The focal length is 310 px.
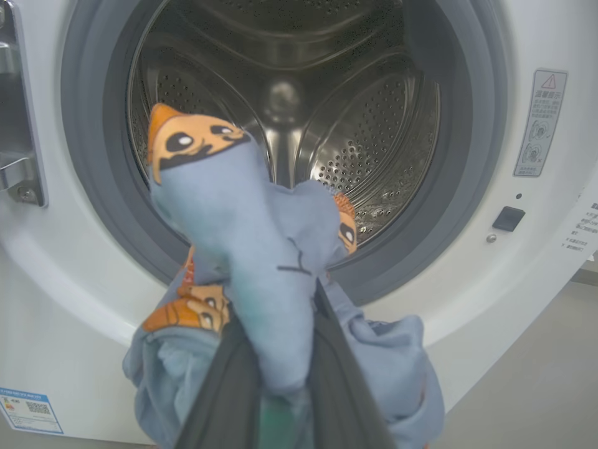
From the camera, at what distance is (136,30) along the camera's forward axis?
0.18 metres

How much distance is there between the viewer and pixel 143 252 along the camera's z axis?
251 mm

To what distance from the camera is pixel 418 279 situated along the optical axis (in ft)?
0.96

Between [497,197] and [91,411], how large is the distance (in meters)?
0.47

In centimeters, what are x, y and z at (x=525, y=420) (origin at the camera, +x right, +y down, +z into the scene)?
(45.6, 39.5, 61.6)

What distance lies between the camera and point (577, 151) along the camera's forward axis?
0.22m

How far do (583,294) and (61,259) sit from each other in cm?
155.8

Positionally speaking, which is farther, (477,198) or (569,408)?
(569,408)

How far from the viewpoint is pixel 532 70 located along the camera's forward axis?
0.651 feet

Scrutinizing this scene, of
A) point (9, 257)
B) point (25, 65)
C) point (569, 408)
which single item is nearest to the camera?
point (25, 65)

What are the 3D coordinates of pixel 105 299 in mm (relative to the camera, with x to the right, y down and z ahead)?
(-174, 68, 273)

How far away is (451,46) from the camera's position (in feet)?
0.63

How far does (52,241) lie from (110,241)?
0.147 feet

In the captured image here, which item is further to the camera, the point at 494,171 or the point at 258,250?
the point at 494,171

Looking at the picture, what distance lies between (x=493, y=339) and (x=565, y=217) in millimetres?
145

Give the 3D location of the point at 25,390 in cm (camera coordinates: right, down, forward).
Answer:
(-29.5, 17.9, 31.5)

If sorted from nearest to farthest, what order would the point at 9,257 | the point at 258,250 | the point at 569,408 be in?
the point at 258,250 → the point at 9,257 → the point at 569,408

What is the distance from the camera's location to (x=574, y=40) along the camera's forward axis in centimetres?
18.8

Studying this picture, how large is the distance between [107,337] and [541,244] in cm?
39.2

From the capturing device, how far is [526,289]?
0.929 ft

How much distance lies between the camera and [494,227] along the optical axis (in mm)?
264

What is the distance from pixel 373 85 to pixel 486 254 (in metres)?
0.31

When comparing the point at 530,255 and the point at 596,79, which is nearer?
the point at 596,79
